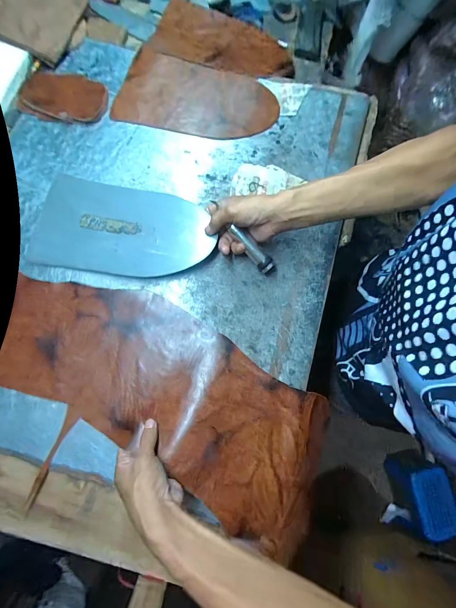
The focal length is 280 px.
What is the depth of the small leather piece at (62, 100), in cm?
52.7
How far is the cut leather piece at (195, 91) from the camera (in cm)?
53.3
